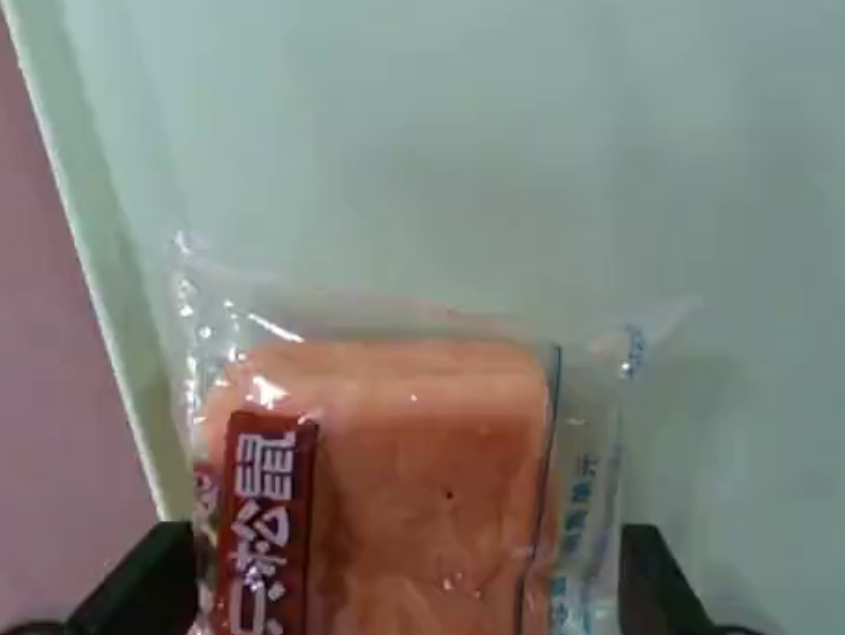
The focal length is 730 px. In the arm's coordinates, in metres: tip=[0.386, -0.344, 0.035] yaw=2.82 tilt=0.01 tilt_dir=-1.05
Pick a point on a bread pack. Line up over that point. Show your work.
Bread pack: at (391, 533)
Where the gripper would land: (411, 535)
Gap right in the image ≈ -0.003 m
Gap up in the image ≈ 0.006 m
Image right, in the arm's axes = (cos(yaw), sin(yaw)) = (cos(2.82), sin(2.82)) = (-0.949, 0.316)
Image up, in the arm's axes = (-sin(yaw), cos(yaw)) = (-0.316, -0.949)
Move = gap right × image right + gap up × image up = -0.003 × (-0.949, 0.316) + 0.006 × (-0.316, -0.949) = (0.001, -0.007) m
Goal = tip + move = (0.386, -0.344) + (0.001, -0.007) = (0.387, -0.351) m
Distance to move = √(0.001² + (-0.007)²) = 0.007 m
Lined up already (within 0.02 m)? 0.007 < 0.02, so yes
